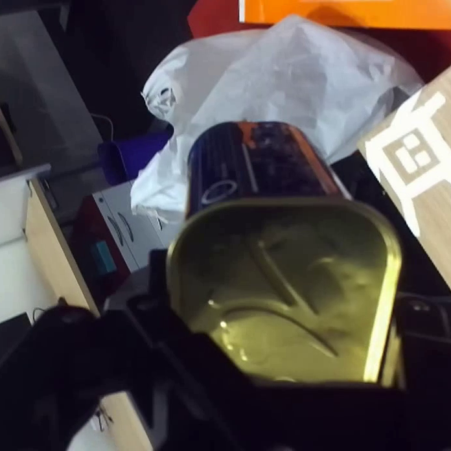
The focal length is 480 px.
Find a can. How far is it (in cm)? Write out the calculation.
Pixel: (284, 254)
Edges: (177, 237), (398, 271)
Span in pixels = √((398 − 177)² + (271 − 237)²) = 224 px
True span ≈ 6.2 cm
Distance from the camera = focal length × true span / span in pixels = 480 × 6.2 / 224 = 13.3 cm
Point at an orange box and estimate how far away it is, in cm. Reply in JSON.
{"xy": [379, 6], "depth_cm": 53.6}
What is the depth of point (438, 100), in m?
0.38
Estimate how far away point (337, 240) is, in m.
0.14
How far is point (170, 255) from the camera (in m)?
0.14
